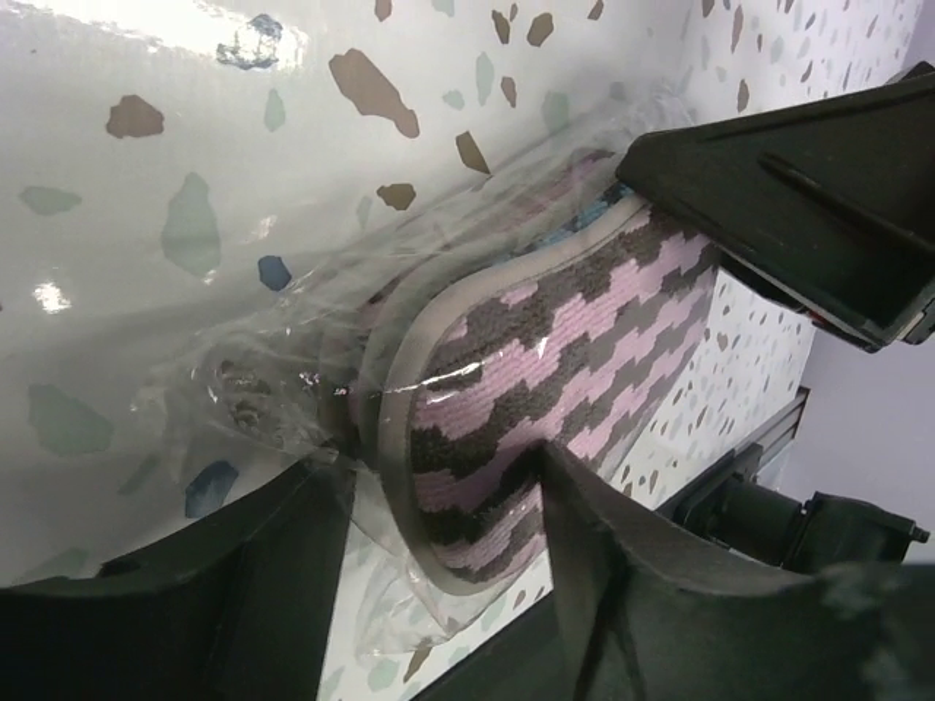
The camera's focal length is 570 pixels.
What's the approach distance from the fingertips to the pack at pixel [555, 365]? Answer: 1.1 cm forward.
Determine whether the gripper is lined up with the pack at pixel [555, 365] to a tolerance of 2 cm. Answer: No.
